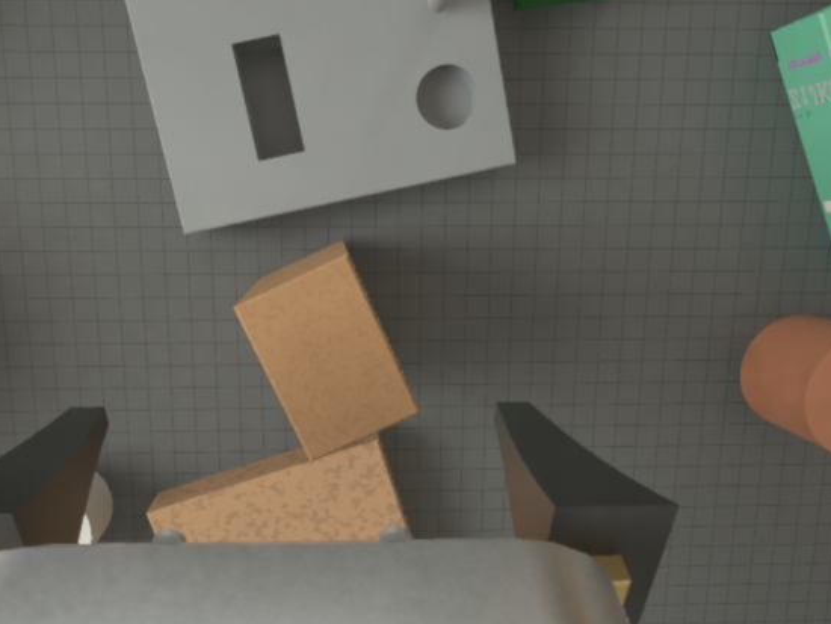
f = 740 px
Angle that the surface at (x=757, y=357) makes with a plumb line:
0 deg
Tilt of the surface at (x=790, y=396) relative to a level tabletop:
90 deg
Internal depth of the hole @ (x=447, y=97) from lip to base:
0.4 inches
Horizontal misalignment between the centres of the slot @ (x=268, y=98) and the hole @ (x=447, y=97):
2.2 inches
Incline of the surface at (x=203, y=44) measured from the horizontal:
0 deg
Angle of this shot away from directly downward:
10 deg
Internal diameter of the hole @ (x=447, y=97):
0.8 inches
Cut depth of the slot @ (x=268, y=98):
0.8 inches
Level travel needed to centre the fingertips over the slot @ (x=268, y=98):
3.1 inches
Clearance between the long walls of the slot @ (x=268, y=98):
0.6 inches
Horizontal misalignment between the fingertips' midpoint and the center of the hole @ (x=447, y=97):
3.5 inches
